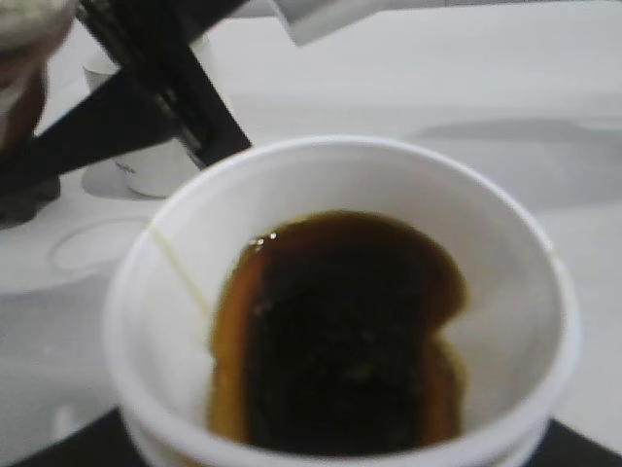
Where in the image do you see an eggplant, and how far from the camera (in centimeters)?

Can't see any eggplant.

Where along the depth axis is the spot at pixel 494,57, counting from the camera in centimeters? Just the number.

45.9

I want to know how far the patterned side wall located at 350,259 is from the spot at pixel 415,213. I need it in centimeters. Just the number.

Not in this picture.

Point to any cup.

505,244

What's the as-the-crow-flies distance from the spot at pixel 550,197 to the spot at pixel 83,181 in centimeters? Just the number.

32.1

